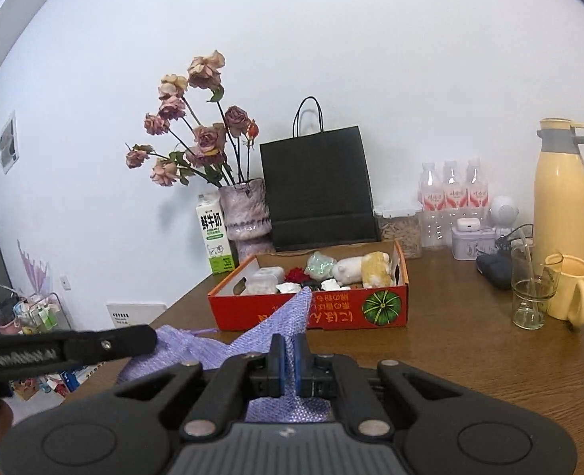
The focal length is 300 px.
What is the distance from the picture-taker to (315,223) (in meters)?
0.716

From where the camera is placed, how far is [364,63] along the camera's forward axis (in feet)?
2.187

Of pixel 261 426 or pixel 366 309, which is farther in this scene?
pixel 366 309

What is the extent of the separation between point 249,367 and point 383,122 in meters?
0.746

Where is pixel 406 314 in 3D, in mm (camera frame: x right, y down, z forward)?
(172, 112, 408)

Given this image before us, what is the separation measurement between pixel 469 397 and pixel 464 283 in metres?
0.533

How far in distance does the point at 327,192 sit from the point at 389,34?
0.478 meters

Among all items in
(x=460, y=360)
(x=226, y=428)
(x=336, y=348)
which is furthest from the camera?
(x=336, y=348)

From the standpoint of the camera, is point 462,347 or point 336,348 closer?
point 462,347

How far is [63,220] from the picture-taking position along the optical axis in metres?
1.181

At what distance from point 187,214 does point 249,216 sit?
0.315m

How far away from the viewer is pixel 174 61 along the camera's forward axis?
2.649 feet

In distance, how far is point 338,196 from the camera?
2.232ft

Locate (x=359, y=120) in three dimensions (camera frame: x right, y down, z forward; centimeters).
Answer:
(17.5, -30.9, 71.8)

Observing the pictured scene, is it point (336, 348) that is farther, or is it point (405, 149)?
point (405, 149)

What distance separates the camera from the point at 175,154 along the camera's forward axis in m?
0.721

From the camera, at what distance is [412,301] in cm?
48.1

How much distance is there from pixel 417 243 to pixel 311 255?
25.7 cm

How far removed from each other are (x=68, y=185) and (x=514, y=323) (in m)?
1.645

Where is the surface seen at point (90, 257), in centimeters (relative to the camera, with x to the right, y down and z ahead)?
(-96.1, 6.9, 117.8)

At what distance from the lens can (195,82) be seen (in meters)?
0.512

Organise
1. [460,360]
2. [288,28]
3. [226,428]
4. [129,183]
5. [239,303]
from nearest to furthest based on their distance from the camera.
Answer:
[226,428] → [460,360] → [239,303] → [288,28] → [129,183]

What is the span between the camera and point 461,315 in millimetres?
401
